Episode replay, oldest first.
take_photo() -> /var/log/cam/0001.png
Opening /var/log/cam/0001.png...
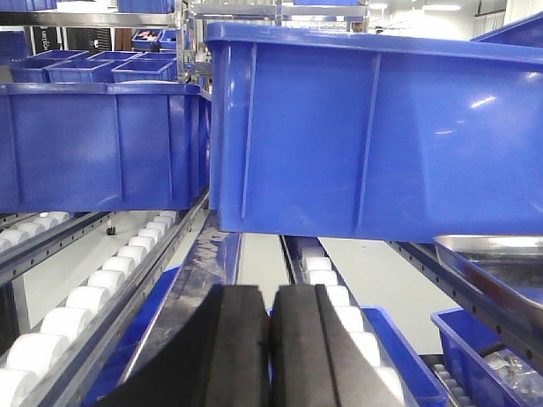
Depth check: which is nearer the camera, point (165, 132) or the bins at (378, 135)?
the bins at (378, 135)

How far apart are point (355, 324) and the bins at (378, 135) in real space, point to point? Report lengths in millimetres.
around 155mm

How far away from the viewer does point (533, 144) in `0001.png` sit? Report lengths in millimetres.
around 380mm

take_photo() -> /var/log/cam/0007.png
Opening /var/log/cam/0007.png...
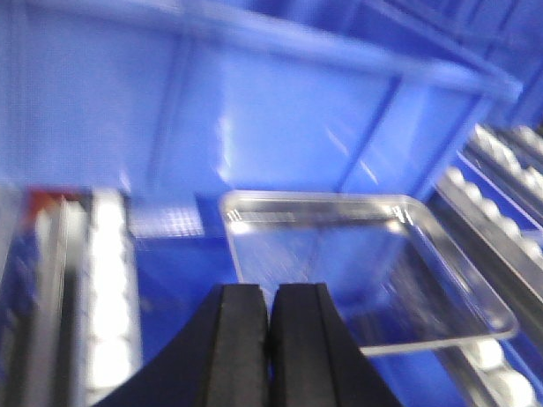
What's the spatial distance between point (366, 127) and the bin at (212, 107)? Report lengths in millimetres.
around 150mm

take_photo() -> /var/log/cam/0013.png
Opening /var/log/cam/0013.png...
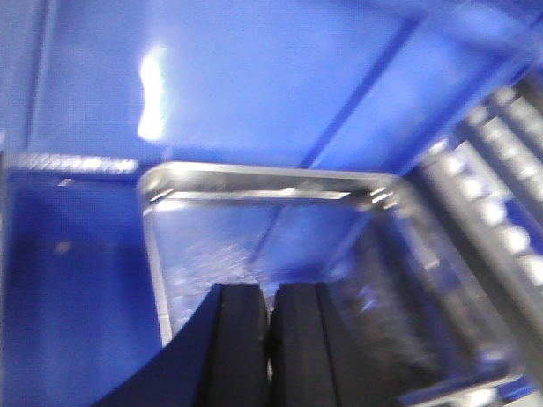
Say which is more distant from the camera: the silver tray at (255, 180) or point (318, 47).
the silver tray at (255, 180)

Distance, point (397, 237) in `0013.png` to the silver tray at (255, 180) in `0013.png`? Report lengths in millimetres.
around 145mm

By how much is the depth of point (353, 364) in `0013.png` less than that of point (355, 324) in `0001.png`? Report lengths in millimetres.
248mm

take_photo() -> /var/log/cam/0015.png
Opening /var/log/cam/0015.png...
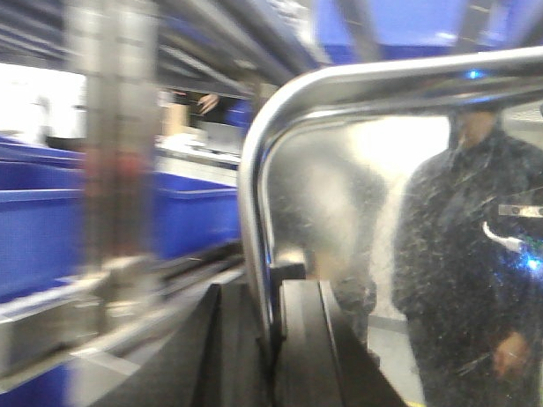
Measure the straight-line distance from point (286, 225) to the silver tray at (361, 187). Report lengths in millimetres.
around 32mm

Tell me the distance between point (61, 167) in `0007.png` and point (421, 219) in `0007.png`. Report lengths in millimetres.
around 360mm

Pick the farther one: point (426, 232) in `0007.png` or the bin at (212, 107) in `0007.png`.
point (426, 232) in `0007.png`

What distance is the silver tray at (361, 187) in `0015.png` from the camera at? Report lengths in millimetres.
around 147mm

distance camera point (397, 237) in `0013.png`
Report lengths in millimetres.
around 390mm

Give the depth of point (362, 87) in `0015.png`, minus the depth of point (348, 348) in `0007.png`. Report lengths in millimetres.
45mm

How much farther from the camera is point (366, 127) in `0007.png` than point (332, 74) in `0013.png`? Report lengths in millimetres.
132mm

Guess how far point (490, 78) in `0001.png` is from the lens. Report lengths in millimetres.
around 362mm

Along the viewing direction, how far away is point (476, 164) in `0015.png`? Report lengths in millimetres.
around 155mm

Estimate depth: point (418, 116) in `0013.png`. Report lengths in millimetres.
around 342mm

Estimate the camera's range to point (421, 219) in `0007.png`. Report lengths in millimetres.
around 483mm

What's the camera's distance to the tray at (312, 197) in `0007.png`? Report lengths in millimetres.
around 445mm

